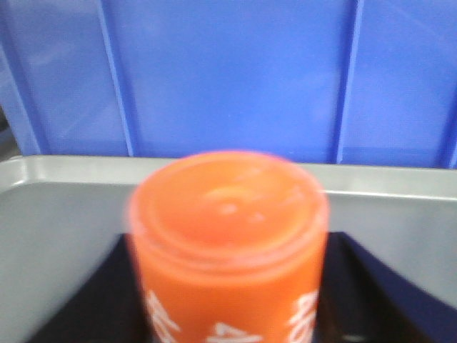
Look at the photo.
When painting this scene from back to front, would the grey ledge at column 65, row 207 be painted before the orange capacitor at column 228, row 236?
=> yes
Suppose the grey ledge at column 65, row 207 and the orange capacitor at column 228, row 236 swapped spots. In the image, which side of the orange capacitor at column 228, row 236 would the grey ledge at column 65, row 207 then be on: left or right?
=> right
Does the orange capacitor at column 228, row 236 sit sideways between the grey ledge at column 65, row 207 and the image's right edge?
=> yes
